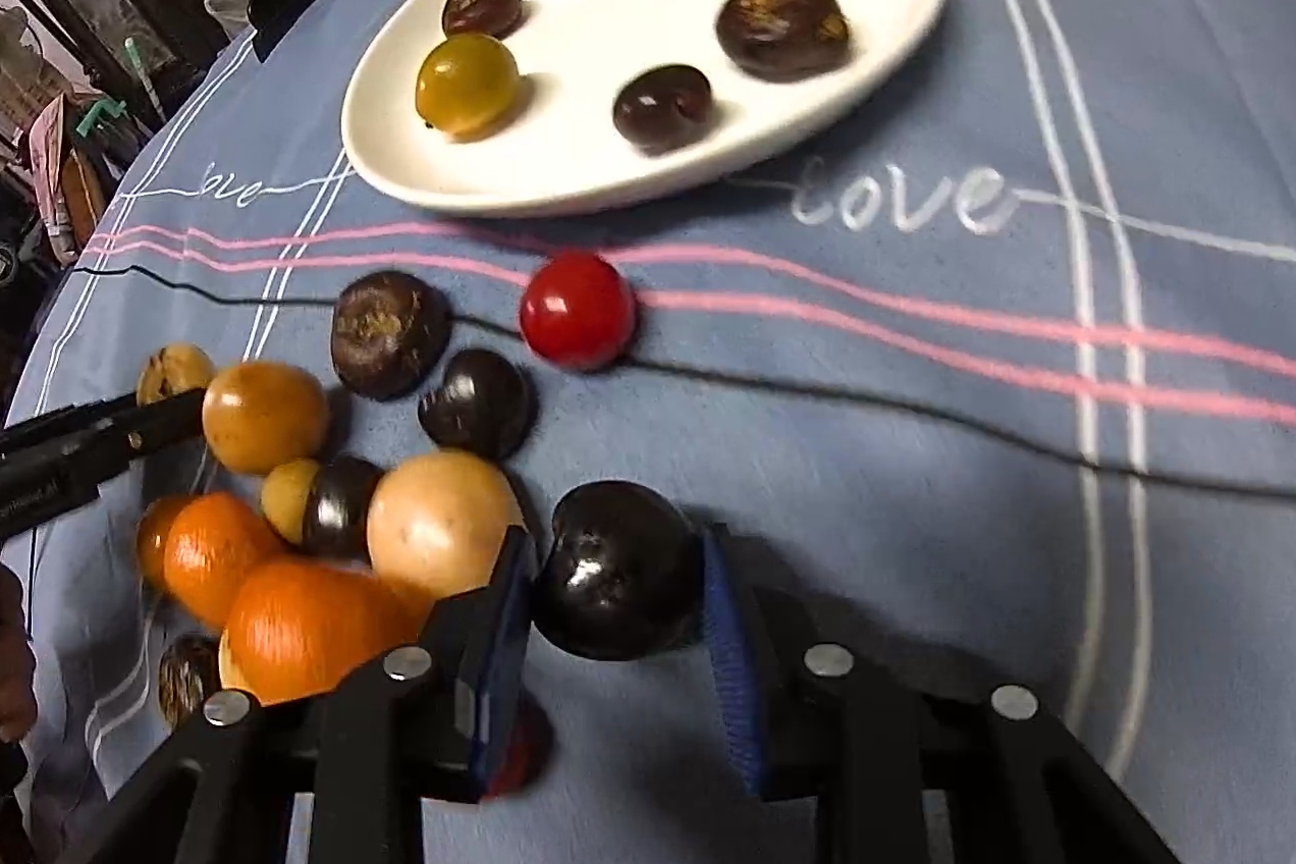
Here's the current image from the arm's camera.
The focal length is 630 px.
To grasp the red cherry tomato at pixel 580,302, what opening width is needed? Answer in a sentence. To grasp the red cherry tomato at pixel 580,302, the gripper must open about 31 mm.
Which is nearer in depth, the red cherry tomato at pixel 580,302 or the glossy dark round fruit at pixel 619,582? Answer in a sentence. Of the two, the red cherry tomato at pixel 580,302 and the glossy dark round fruit at pixel 619,582, the one nearest the camera is the glossy dark round fruit.
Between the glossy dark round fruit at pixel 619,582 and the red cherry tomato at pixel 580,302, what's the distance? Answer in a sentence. The direct distance between the glossy dark round fruit at pixel 619,582 and the red cherry tomato at pixel 580,302 works out to 78 mm.
